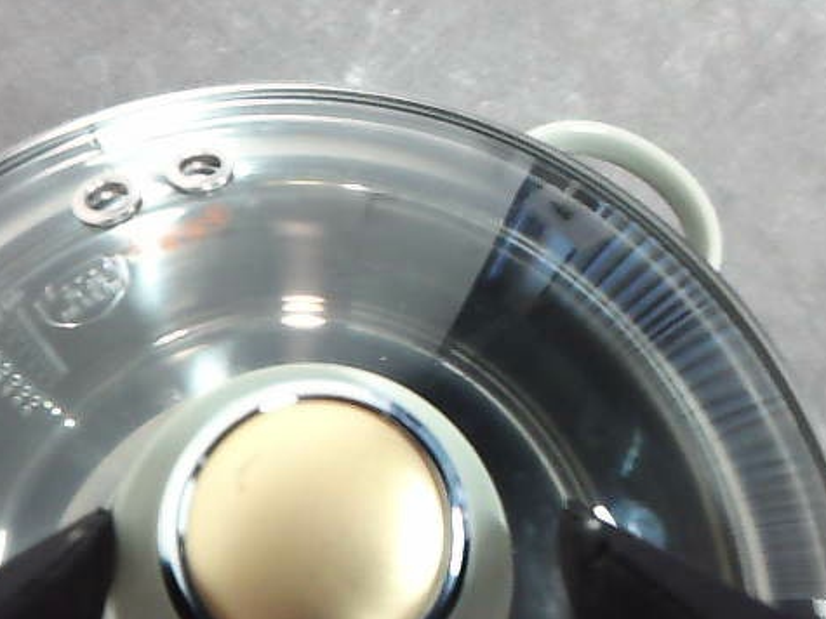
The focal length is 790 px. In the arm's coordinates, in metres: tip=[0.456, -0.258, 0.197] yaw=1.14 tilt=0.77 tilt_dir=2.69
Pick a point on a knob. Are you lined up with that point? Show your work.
Knob: at (319, 536)
Going straight down, the gripper lands at: (335, 530)
Gap right in the picture ~ -0.002 m
Gap up in the picture ~ -0.005 m
Picture right, in the arm's axes = (cos(yaw), sin(yaw)) = (cos(1.14), sin(1.14)) = (0.418, 0.909)
Picture up, in the arm's axes = (-sin(yaw), cos(yaw)) = (-0.909, 0.418)
Move = gap right * picture right + gap up * picture up = -0.002 * (0.418, 0.909) + (-0.005) * (-0.909, 0.418) = (0.004, -0.004) m
Target = tip + move = (0.456, -0.258) + (0.004, -0.004) = (0.460, -0.262) m
Distance to move = sqrt(0.004**2 + (-0.004)**2) = 0.006 m
Lined up (within 0.02 m)? 0.006 < 0.02, so yes
